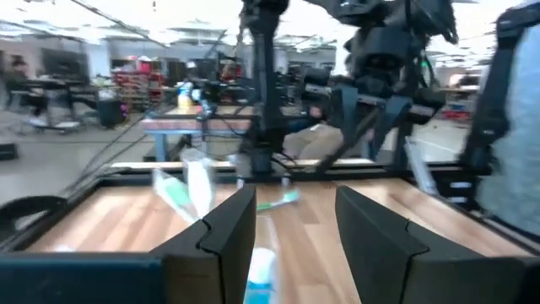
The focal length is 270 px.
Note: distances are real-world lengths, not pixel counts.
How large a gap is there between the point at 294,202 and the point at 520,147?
253.3 centimetres

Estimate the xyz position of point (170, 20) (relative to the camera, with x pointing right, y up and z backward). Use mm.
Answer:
(-1654, 2195, -4444)

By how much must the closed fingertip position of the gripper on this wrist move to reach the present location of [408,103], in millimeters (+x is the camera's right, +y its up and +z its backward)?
(158, 82, -224)

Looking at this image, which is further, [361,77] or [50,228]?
[50,228]

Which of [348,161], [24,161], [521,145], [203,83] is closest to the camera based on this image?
[348,161]

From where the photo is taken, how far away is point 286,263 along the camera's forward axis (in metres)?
0.388

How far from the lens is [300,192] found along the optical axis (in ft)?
2.071

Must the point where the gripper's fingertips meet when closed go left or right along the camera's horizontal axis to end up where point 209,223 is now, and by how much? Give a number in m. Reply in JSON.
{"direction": "left", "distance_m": 0.027}

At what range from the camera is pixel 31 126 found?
435.7cm

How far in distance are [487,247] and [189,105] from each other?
1972mm

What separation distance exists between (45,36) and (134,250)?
5.529 m

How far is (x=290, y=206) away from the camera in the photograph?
1.846ft

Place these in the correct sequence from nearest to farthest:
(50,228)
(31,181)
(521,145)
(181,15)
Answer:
(50,228), (521,145), (31,181), (181,15)

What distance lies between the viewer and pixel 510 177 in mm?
2287

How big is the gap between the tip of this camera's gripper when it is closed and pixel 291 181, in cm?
58.0

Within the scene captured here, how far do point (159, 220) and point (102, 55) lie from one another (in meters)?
5.145

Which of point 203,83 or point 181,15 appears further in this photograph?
point 181,15

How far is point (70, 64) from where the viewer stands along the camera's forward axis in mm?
4447

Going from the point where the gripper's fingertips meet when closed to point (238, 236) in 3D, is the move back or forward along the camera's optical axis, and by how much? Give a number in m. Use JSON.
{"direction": "back", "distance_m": 0.037}

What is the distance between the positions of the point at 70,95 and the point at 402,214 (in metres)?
5.512

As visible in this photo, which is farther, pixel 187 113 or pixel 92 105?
pixel 92 105

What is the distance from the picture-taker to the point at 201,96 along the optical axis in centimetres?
168.7

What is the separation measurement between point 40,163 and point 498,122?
429.0 cm

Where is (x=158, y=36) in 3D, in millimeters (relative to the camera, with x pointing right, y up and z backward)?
(-1883, 1956, -4499)

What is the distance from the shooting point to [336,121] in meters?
0.366

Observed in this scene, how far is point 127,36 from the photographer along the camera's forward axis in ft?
14.713

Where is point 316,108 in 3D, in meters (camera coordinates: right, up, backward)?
(0.063, 0.065, -0.382)
